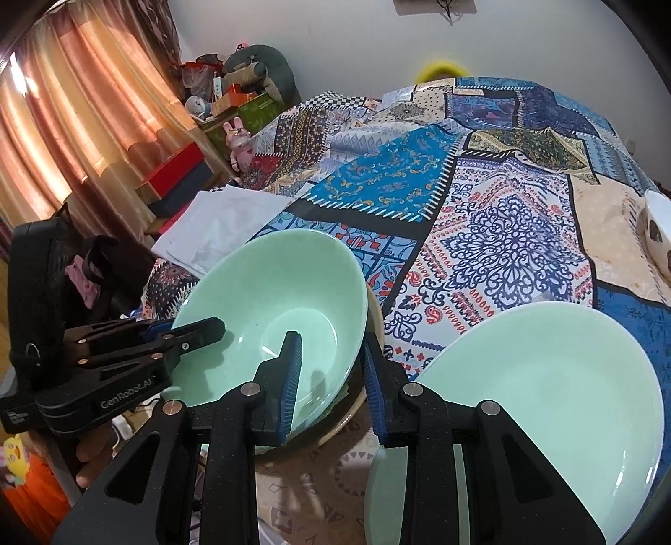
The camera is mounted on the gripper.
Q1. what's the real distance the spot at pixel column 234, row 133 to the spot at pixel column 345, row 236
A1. That's roughly 81.8cm.

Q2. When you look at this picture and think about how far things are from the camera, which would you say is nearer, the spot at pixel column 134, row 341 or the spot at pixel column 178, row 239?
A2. Should be the spot at pixel column 134, row 341.

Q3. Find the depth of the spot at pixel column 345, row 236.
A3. I'd say 27.5cm.

